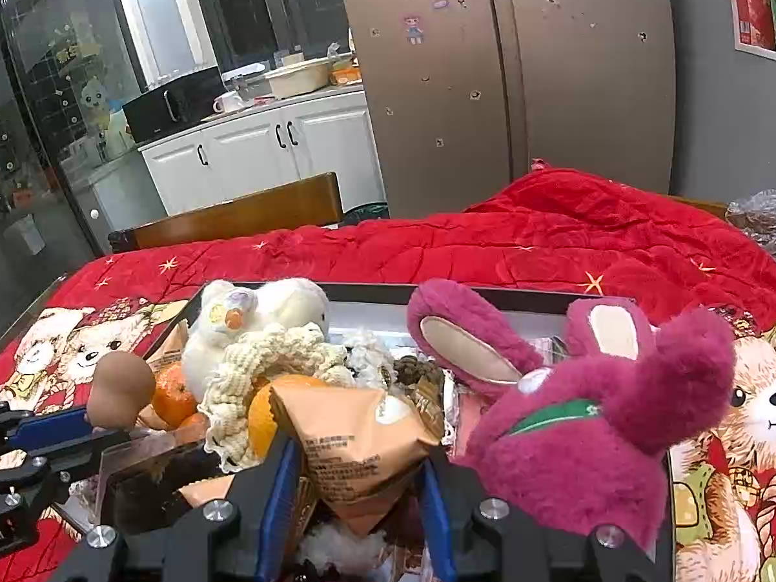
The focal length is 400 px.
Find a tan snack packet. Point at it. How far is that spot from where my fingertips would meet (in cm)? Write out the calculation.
Where the fingertips would meet: pixel (359, 440), depth ≈ 12.9 cm
Tan snack packet: pixel (365, 439), depth ≈ 9.7 cm
Ahead = object depth - fingertip depth = 9.7 - 12.9 = -3.2 cm
Right of the fingertips ≈ 0.1 cm
Down from the fingertips ≈ -0.9 cm
Distance = sqrt(ahead^2 + right^2 + down^2) = sqrt((-3.2)^2 + 0.1^2 + (-0.9)^2) = 3.3 cm
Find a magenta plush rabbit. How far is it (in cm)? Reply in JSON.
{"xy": [569, 442], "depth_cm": 10.5}
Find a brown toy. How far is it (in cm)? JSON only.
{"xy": [121, 381], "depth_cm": 16.7}
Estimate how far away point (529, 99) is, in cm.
84.8
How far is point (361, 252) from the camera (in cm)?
36.4
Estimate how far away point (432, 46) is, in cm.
83.1
